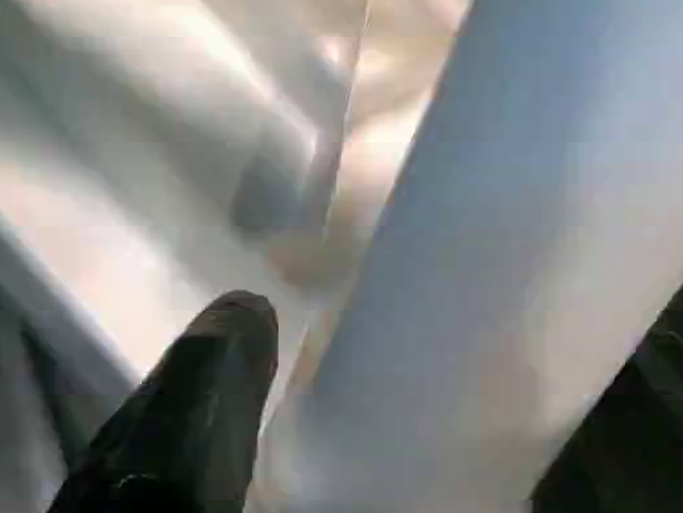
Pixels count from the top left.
Q: From where this photo was taken, how far away is point <66, 334>? (Unit: cm) Number only.
A: 14.0
Q: Give me the direct distance from point <36, 317> to point <204, 182>. (Unit: cm) Number only.
A: 6.7
Q: Distance from camera: which is greater, point <126, 136> or point <36, 317>?
A: point <126, 136>
